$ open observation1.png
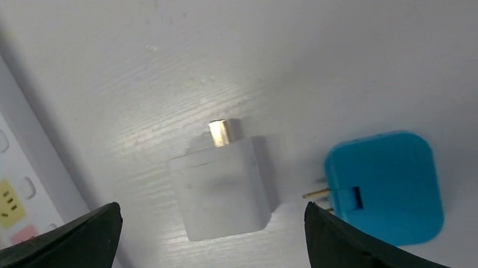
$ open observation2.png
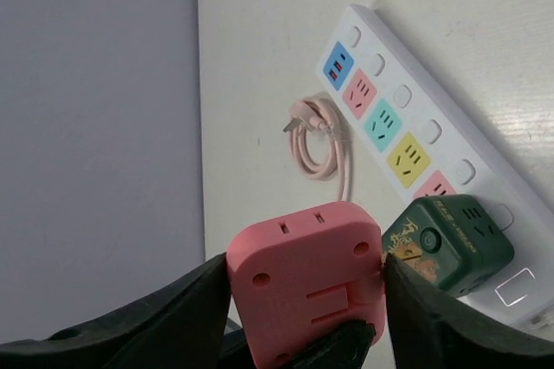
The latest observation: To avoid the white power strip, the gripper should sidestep left.
